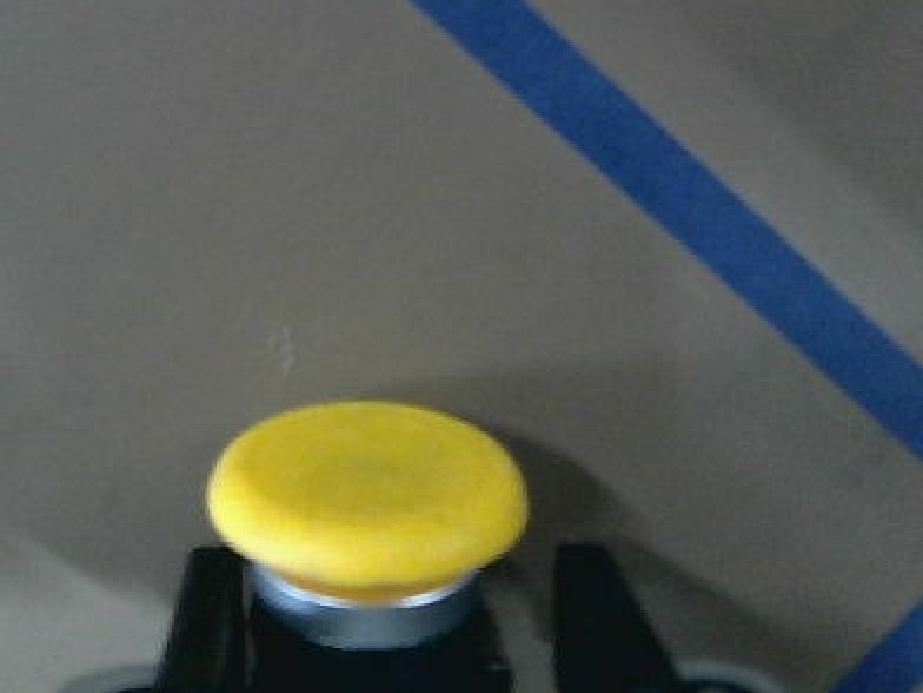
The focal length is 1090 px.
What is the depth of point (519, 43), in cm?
14.8
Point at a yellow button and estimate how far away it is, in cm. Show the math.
Position in the image: (363, 503)
Edges: (208, 500), (526, 500)
Size in pixels = 526 - 208 = 318 px
Actual size ≈ 3.9 cm
Depth = focal length · actual size / size in pixels = 1090 · 3.9 / 318 = 13.4 cm
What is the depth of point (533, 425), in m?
0.157
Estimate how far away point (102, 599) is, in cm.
15.9
